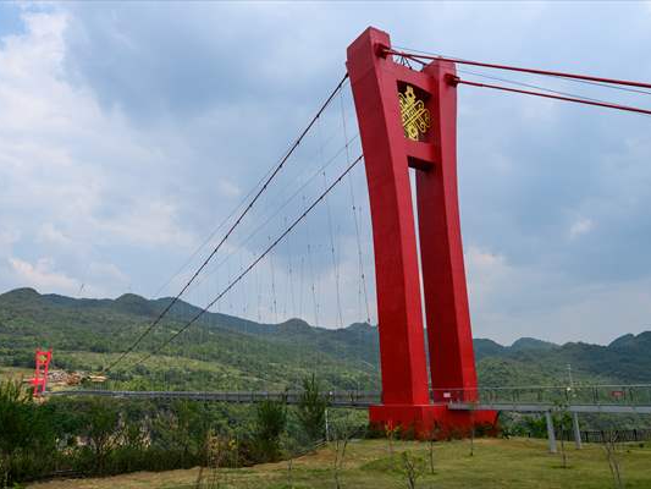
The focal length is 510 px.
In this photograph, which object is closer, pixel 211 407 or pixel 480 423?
pixel 480 423

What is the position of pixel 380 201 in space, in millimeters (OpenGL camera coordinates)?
(2626, 2072, -24303)

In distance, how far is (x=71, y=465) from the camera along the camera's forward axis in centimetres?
1605

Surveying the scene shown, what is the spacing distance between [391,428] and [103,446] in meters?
11.2

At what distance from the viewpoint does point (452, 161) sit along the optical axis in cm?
2674

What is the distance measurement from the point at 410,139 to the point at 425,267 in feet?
21.5

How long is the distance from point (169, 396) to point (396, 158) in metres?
40.5

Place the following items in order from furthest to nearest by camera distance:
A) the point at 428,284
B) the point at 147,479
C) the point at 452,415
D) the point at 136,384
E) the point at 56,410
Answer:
the point at 136,384 → the point at 56,410 → the point at 428,284 → the point at 452,415 → the point at 147,479

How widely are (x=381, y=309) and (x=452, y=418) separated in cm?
553

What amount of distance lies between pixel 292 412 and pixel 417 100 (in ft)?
110

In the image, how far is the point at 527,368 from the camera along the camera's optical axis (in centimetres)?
7638

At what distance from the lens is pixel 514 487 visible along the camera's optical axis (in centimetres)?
1167

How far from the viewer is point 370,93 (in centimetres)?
2499

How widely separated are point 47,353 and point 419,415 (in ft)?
220

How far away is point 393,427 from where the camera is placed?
852 inches

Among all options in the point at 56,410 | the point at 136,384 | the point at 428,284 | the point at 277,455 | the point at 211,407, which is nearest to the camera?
the point at 277,455

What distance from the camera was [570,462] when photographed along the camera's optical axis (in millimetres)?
14755

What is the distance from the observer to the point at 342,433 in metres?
21.9

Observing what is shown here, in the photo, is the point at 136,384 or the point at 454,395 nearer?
the point at 454,395

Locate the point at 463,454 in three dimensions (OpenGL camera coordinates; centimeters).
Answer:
(467, -708, -1726)

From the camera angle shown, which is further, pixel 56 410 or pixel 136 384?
pixel 136 384

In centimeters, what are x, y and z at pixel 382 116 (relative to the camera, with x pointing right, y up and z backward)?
(274, 608, -2427)

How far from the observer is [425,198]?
2684 centimetres
